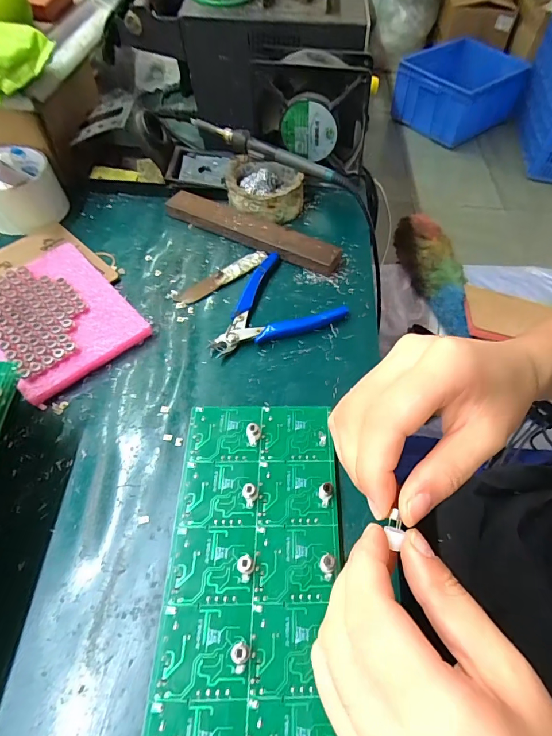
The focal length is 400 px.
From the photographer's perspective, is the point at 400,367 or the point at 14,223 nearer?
the point at 400,367

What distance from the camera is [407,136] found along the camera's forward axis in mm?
2461

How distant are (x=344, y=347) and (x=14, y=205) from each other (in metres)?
0.363

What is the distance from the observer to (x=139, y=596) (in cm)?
24.7

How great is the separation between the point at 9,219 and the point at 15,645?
15.57 inches

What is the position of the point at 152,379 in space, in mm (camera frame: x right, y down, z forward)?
(-100, 12, 343)

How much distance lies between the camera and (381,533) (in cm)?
15.6

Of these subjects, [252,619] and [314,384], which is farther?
[314,384]

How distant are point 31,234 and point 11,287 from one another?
10.8 centimetres

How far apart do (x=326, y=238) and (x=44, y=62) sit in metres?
0.319

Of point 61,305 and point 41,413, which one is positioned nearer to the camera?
point 41,413

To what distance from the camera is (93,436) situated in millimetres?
313

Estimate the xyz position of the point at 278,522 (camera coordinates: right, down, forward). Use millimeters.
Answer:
(3, 103, 259)

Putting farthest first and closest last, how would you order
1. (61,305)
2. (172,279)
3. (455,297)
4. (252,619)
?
(455,297), (172,279), (61,305), (252,619)

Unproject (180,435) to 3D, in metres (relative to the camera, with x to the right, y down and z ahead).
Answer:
(-0.071, 0.053, 0.310)

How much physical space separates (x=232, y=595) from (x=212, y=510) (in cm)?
5.4

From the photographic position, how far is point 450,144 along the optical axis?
2.364 metres

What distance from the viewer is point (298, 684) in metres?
0.208

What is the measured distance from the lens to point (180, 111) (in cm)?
52.4

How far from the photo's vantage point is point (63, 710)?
217mm

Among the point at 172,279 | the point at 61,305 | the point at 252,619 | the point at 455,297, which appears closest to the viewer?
the point at 252,619

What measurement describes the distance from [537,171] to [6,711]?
2.626 metres

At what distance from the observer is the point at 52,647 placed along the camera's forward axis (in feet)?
0.769
